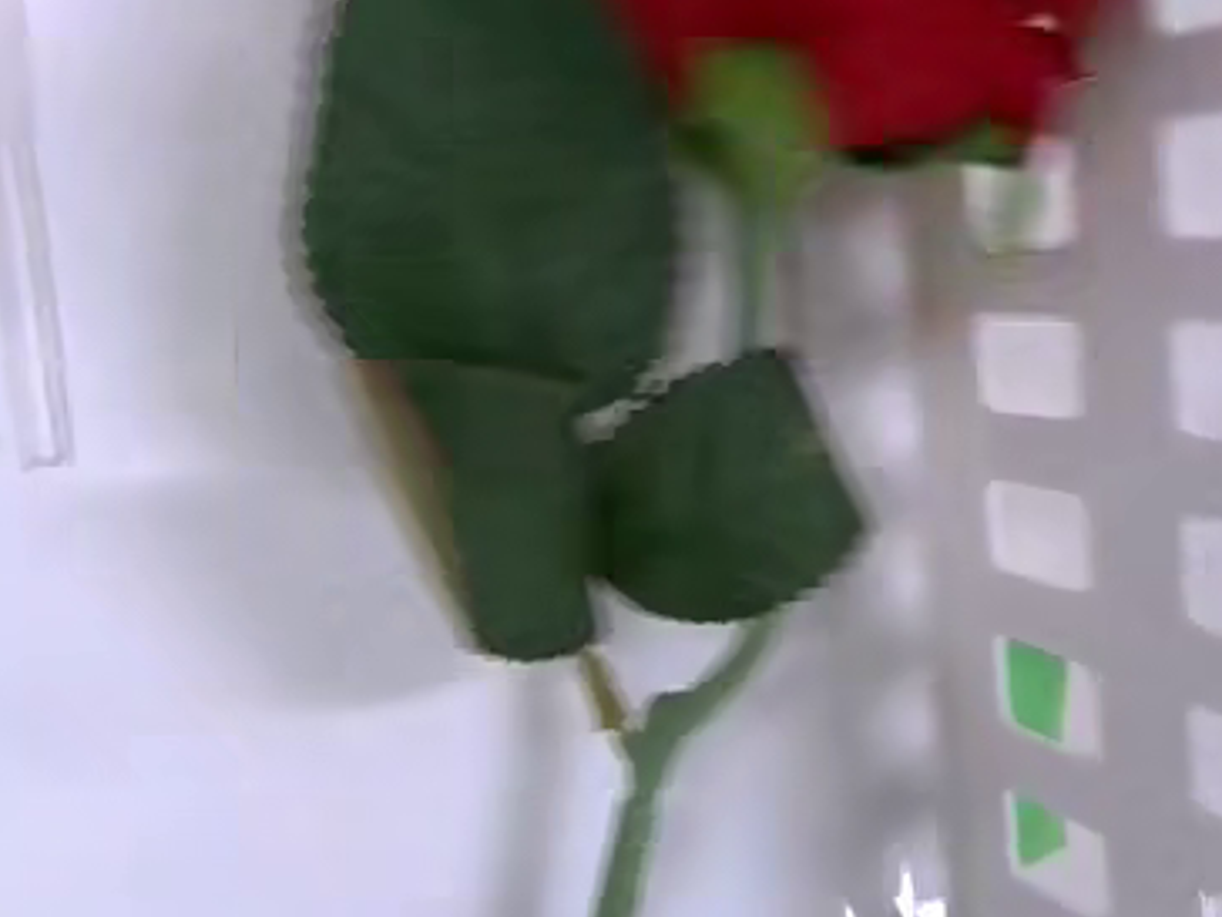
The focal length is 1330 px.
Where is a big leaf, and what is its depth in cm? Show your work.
Position in the image: (733, 488)
Edges: (599, 554), (824, 448)
Size in pixels = sqrt((824 - 599)^2 + (554 - 448)^2) = 249 px
True size ≈ 3.2 cm
Distance = focal length * true size / size in pixels = 1330 * 3.2 / 249 = 17.1 cm
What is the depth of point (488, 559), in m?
0.154
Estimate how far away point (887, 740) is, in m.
0.209
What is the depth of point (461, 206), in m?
0.149
